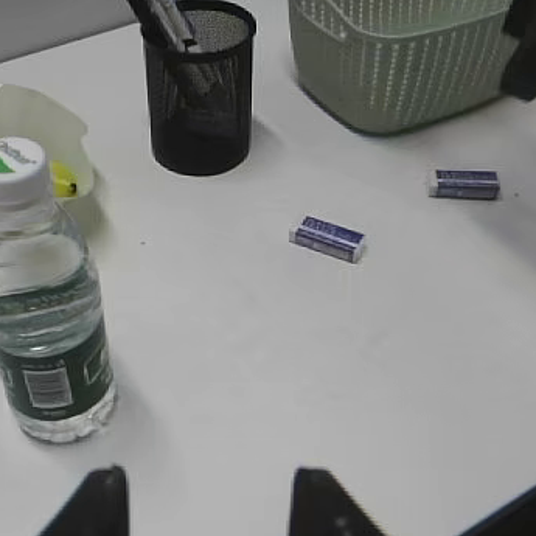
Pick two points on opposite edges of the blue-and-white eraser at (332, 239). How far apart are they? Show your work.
Real size ≈ 4.7 cm
Opposite edges: (296, 228), (363, 250)
Size in the image = sqrt((363 - 296)^2 + (250 - 228)^2) = 71 px
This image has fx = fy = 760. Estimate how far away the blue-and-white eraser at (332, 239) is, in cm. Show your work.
Depth = focal length * real size / size in the image = 760 * 4.7 / 71 = 50.3 cm
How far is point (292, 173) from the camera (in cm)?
58.0
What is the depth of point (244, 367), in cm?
45.2
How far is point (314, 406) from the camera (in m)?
0.432
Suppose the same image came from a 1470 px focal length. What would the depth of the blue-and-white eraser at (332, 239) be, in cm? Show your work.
Depth = focal length * real size / size in the image = 1470 * 4.7 / 71 = 97.3 cm
